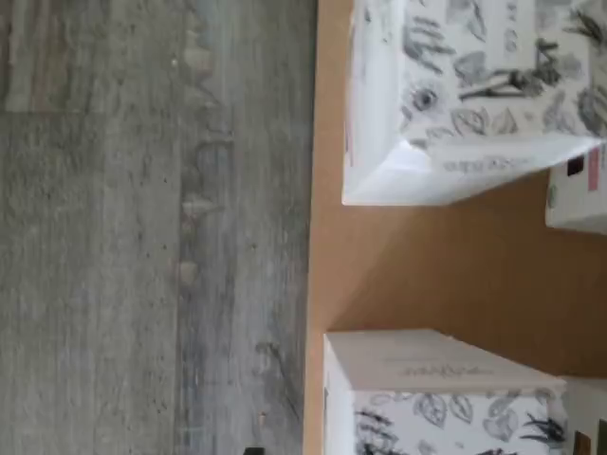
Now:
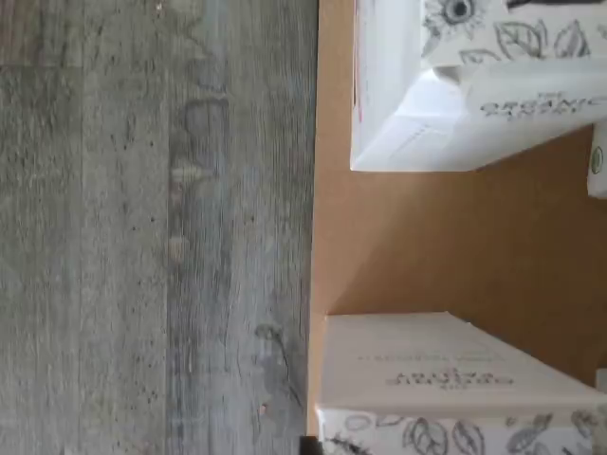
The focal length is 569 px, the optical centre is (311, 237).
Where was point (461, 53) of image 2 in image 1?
[427, 131]
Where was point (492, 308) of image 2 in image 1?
[464, 324]
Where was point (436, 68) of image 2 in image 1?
[409, 140]
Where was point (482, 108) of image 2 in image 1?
[444, 165]
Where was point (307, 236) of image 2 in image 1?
[303, 262]
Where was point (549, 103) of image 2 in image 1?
[493, 162]
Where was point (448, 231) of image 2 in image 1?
[426, 258]
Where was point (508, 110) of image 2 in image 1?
[464, 167]
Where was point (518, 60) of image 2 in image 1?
[467, 136]
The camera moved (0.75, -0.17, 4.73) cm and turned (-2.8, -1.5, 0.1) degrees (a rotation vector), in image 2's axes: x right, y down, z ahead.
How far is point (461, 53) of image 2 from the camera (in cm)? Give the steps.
In image 1: (427, 131)
Lens distortion: small
Without the rotation = (427, 131) rotated by (2.8, 1.5, -0.1) degrees = (444, 101)
Parallax in y = 101 - 53 = 48 px
Pixels from centre = 101 - 237 = -136 px
Depth = (focal length * move down - pixels from centre * move ahead) / parallax = (569 * (-0.17) - (-136) * 4.73) / 48 = (-96.73 - (-643.28)) / 48 = 546.55 / 48 = 11.4 cm
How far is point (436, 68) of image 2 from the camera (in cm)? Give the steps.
In image 1: (409, 140)
Lens distortion: small
Without the rotation = (409, 140) rotated by (2.8, 1.5, -0.1) degrees = (425, 110)
Parallax in y = 110 - 68 = 42 px
Pixels from centre = 110 - 237 = -127 px
Depth = (focal length * move down - pixels from centre * move ahead) / parallax = (569 * (-0.17) - (-127) * 4.73) / 42 = (-96.73 - (-600.71)) / 42 = 503.98 / 42 = 12.0 cm
